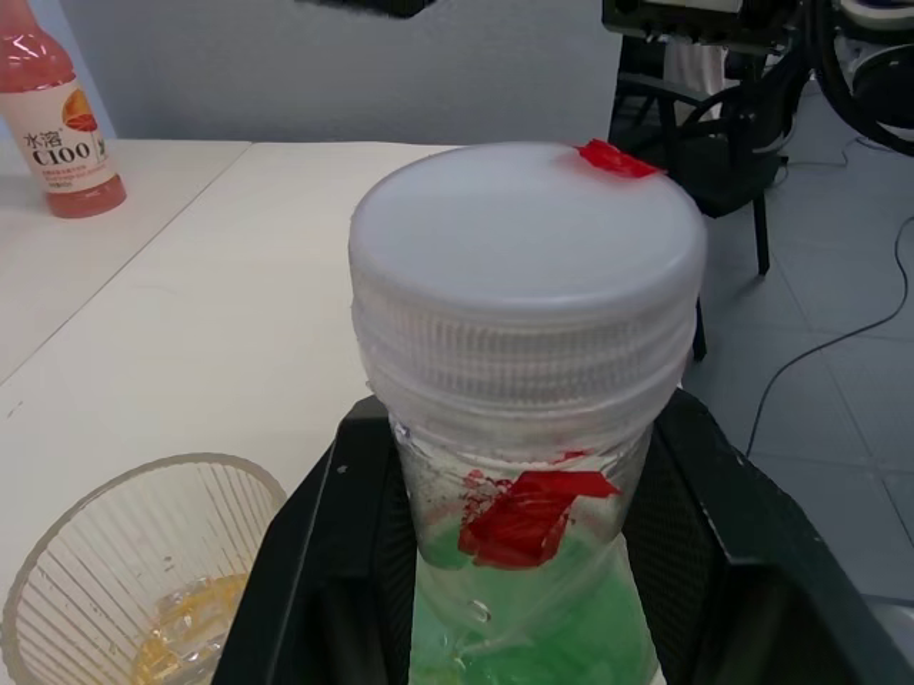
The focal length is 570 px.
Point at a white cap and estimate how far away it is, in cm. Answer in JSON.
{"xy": [569, 356], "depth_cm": 5.2}
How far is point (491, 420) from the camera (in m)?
0.055
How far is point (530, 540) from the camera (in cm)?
6.6
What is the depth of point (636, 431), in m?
0.061
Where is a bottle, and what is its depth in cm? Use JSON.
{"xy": [46, 107], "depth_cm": 43.9}
